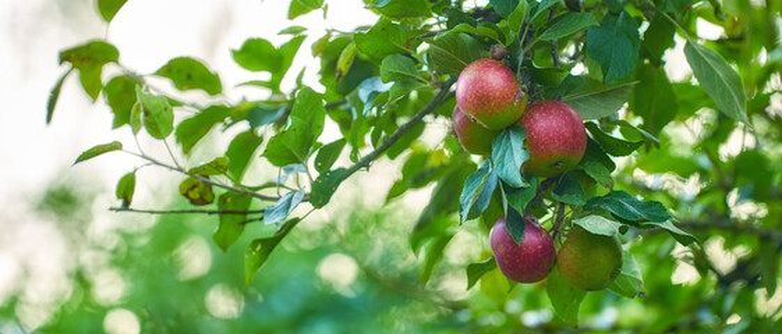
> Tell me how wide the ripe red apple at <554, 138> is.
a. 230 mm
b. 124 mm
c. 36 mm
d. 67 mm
d
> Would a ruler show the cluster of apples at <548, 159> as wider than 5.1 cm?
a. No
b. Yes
b
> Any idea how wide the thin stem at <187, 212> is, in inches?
0.2 in
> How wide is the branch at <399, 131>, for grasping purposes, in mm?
7 mm
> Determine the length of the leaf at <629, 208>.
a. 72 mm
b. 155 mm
a
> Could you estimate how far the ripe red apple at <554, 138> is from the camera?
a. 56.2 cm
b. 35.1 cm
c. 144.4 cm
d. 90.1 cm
d
